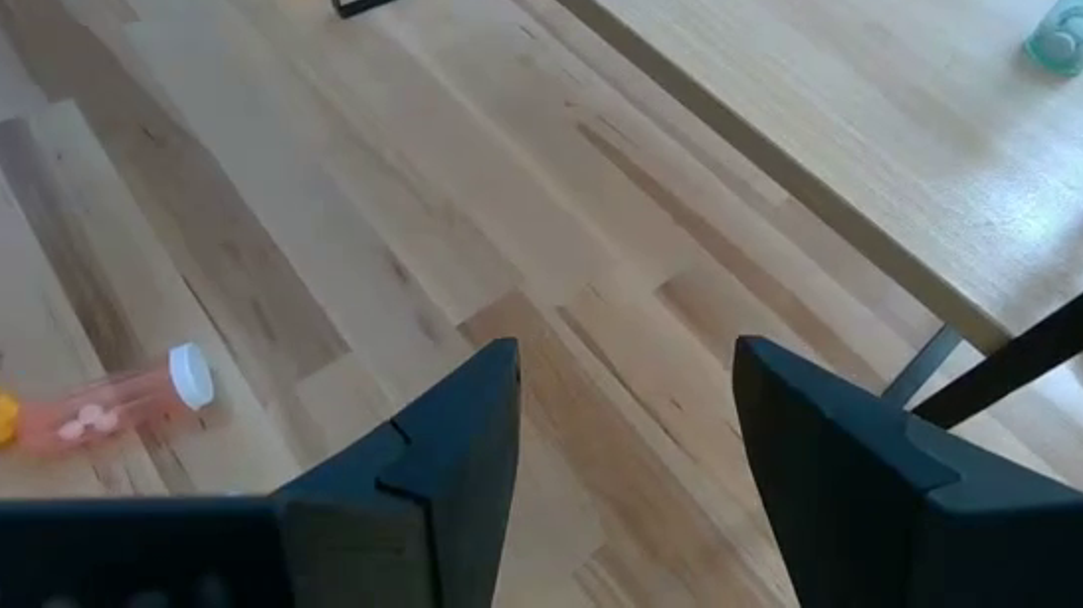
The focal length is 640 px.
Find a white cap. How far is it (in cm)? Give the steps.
Pixel: (189, 363)
Edge pixels: (181, 345), (201, 407)
Span in the image = √((201 - 181)² + (407 - 345)²) = 65 px
Real span ≈ 2.7 cm
Distance = focal length × real span / span in the image = 640 × 2.7 / 65 = 26.6 cm
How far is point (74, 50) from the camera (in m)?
0.376
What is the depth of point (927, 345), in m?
0.331
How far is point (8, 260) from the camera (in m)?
0.298
